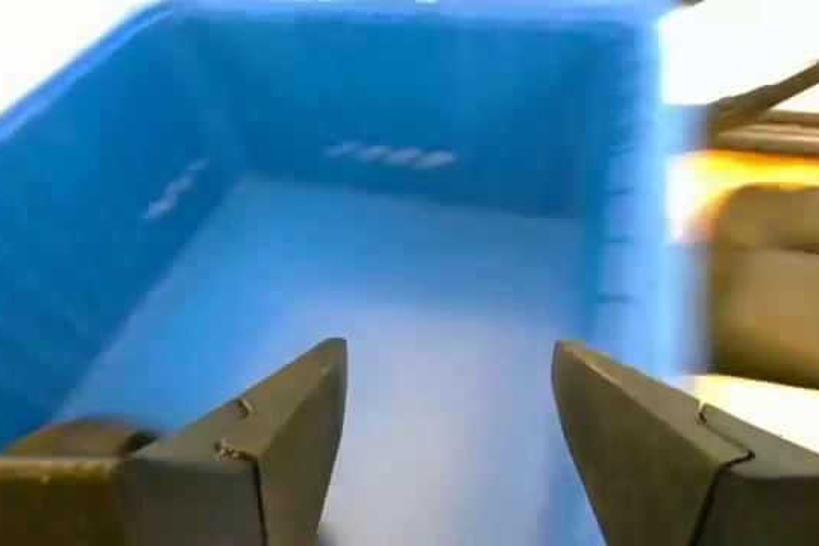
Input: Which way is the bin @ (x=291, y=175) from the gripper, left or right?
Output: Left.
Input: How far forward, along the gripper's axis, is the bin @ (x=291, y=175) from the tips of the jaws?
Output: Approximately 43.1 centimeters.
